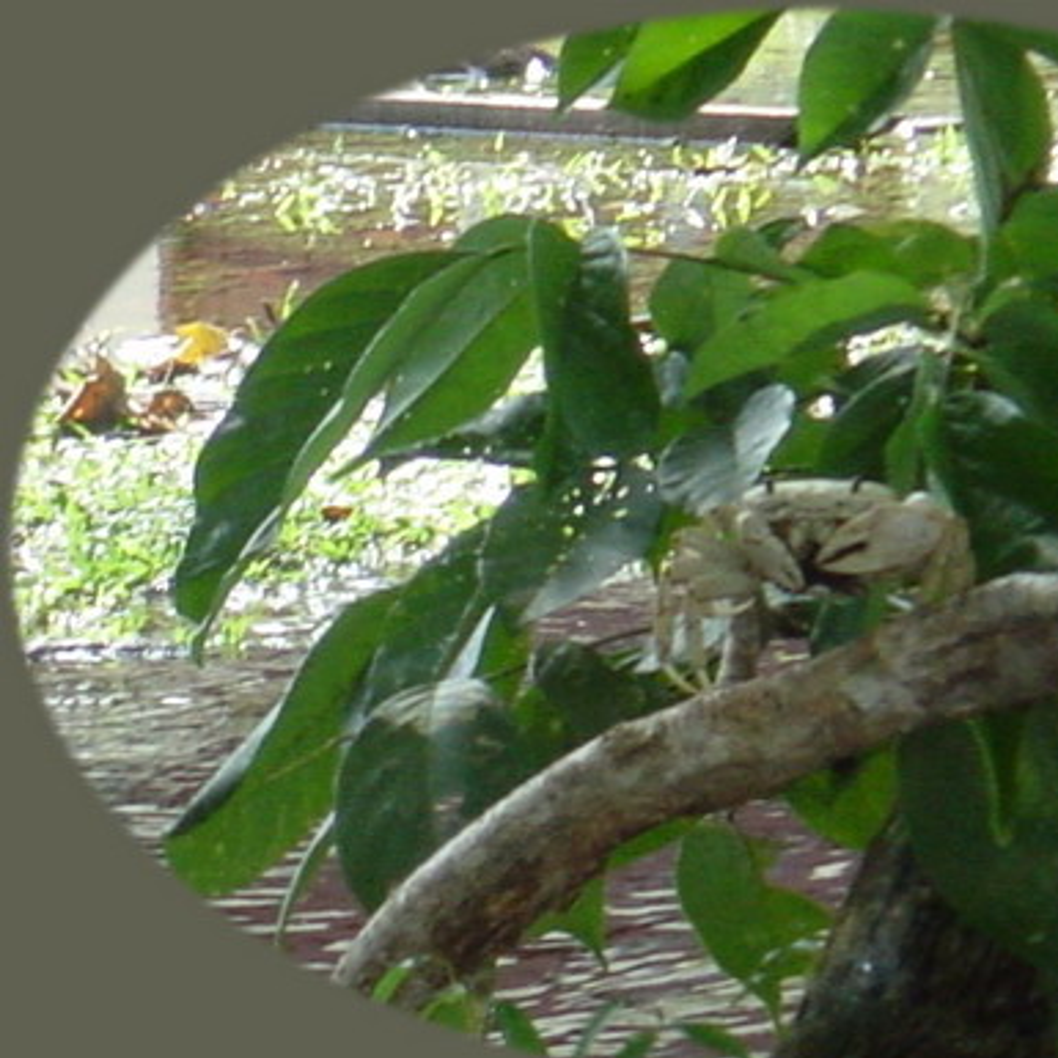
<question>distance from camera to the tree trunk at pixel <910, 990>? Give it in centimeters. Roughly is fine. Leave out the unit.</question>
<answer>124</answer>
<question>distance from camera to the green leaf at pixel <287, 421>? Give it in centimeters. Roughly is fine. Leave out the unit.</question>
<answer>125</answer>
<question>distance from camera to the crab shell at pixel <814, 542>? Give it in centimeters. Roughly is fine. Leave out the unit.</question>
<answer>115</answer>
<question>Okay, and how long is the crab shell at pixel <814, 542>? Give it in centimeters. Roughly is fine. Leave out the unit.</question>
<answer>10</answer>
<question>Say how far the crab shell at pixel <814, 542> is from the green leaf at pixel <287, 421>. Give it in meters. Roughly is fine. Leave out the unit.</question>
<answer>0.21</answer>
